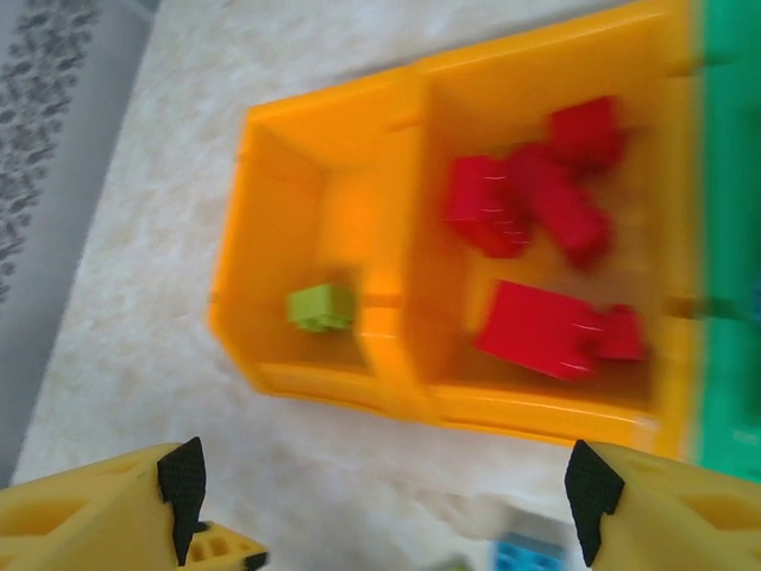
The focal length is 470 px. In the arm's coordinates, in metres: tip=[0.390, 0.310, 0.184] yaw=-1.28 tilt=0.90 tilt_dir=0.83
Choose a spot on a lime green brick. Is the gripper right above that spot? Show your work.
Lime green brick: pixel (321, 308)
Spot straight below the gripper: (548, 444)
Error right in the image: about -0.128 m
Error up in the image: about 0.078 m
Image right, in the arm's axes = (cos(yaw), sin(yaw)) = (cos(-1.28), sin(-1.28)) = (0.287, -0.958)
Image up, in the arm's axes = (-sin(yaw), cos(yaw)) = (0.958, 0.287)
Move = error right * image right + error up * image up = -0.128 * (0.287, -0.958) + 0.078 * (0.958, 0.287) = (0.038, 0.145) m
Goal = tip + move = (0.390, 0.310) + (0.038, 0.145) = (0.428, 0.455) m
Distance to move = sqrt(0.038^2 + 0.145^2) = 0.150 m
Lined up (within 0.02 m)? 0.150 >= 0.02, so no
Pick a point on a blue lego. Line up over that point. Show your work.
Blue lego: pixel (519, 552)
Spot straight below the gripper: (548, 444)
Error right in the image: about -0.023 m
Error up in the image: about -0.049 m
Image right, in the arm's axes = (cos(yaw), sin(yaw)) = (cos(-1.28), sin(-1.28)) = (0.287, -0.958)
Image up, in the arm's axes = (-sin(yaw), cos(yaw)) = (0.958, 0.287)
Move = error right * image right + error up * image up = -0.023 * (0.287, -0.958) + (-0.049) * (0.958, 0.287) = (-0.054, 0.008) m
Goal = tip + move = (0.390, 0.310) + (-0.054, 0.008) = (0.336, 0.318) m
Distance to move = sqrt((-0.054)^2 + 0.008^2) = 0.055 m
Lined up before the move (within 0.02 m)? 0.055 >= 0.02, so no
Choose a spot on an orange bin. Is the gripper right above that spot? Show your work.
Orange bin: pixel (339, 190)
Spot straight below the gripper: (548, 444)
Error right in the image: about -0.139 m
Error up in the image: about 0.175 m
Image right, in the arm's axes = (cos(yaw), sin(yaw)) = (cos(-1.28), sin(-1.28)) = (0.287, -0.958)
Image up, in the arm's axes = (-sin(yaw), cos(yaw)) = (0.958, 0.287)
Move = error right * image right + error up * image up = -0.139 * (0.287, -0.958) + 0.175 * (0.958, 0.287) = (0.128, 0.183) m
Goal = tip + move = (0.390, 0.310) + (0.128, 0.183) = (0.518, 0.493) m
Distance to move = sqrt(0.128^2 + 0.183^2) = 0.223 m
Lined up (within 0.02 m)? 0.223 >= 0.02, so no
